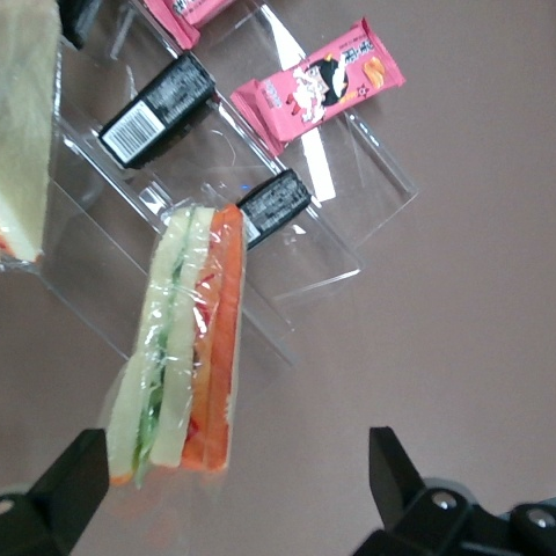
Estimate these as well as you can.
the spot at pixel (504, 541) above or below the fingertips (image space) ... below
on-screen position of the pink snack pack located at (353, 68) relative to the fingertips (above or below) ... above
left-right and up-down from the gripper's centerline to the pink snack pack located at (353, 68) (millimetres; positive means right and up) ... [71, 186]
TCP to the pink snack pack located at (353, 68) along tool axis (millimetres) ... 202
